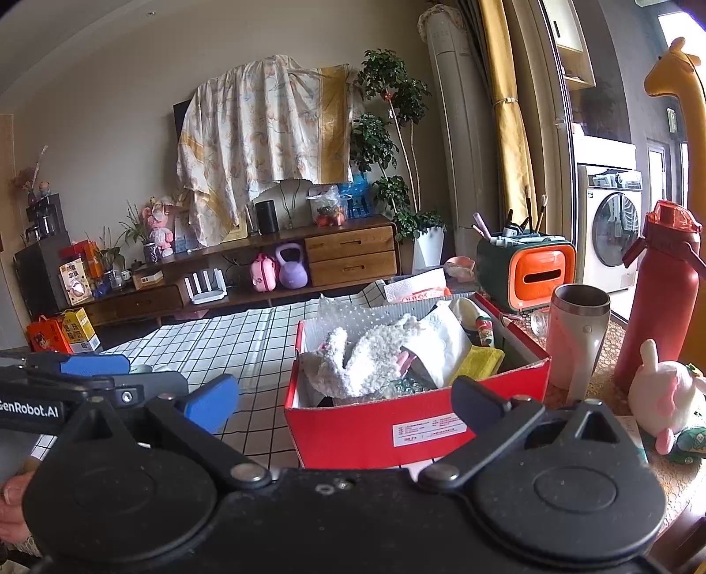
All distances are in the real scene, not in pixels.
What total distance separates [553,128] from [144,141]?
2.58 m

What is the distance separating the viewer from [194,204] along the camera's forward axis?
1.85 m

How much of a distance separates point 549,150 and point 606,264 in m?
0.84

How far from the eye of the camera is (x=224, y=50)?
161.8 cm

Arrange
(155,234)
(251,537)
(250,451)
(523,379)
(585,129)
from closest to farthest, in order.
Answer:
(251,537)
(523,379)
(250,451)
(585,129)
(155,234)

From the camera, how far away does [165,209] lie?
194.6cm

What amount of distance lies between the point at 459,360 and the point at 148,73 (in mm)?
2631

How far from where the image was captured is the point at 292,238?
1851 mm

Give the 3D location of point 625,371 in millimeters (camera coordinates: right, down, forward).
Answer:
(398, 100, 336)

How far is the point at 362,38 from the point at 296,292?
173.0cm

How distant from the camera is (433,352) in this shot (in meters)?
0.37

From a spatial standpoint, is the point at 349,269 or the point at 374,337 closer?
the point at 374,337

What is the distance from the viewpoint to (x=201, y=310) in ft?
7.05

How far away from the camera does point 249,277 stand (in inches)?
85.91

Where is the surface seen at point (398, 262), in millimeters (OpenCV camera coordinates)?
(303, -223, 1904)

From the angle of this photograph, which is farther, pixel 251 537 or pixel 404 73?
pixel 404 73

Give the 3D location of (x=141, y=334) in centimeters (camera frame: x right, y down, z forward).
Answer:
(-145.2, 24.0, 200.1)

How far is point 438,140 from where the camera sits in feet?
5.89

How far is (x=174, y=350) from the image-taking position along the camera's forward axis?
68.3 centimetres

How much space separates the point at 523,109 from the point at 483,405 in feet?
6.15

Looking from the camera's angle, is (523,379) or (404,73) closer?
(523,379)

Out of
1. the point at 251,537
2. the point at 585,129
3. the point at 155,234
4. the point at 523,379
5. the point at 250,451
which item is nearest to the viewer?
the point at 251,537

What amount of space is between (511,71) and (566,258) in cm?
137.0
